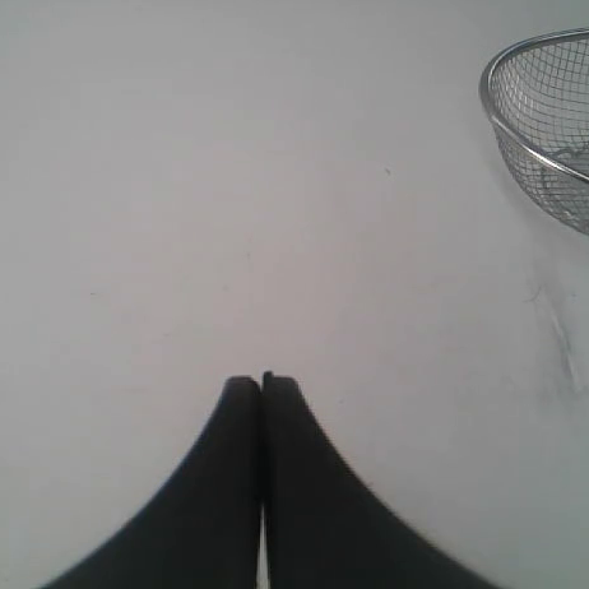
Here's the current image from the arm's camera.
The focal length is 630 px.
Query: I need the approach-axis distance from the fingertips to the basket located at <573, 98>. Tell me briefly.
Result: 34.6 cm from the fingertips.
Query: Aligning with the basket located at <573, 98>. Lateral correction? Vertical correction? Tell me briefly.
Result: Translate 22.0 cm to the right and 1.9 cm up.
